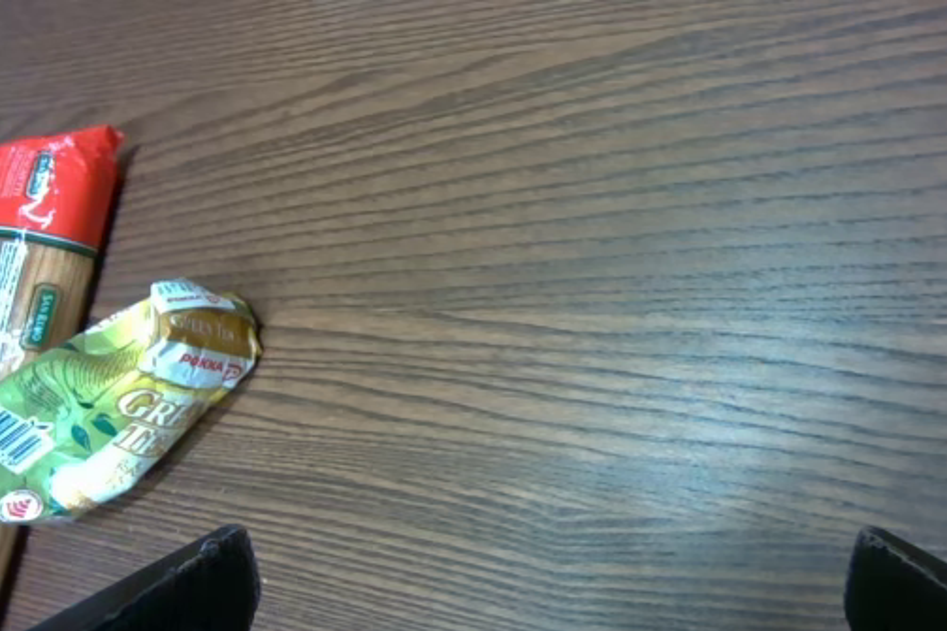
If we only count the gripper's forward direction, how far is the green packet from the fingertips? roughly 0.140 m
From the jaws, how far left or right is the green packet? left: 0.199 m
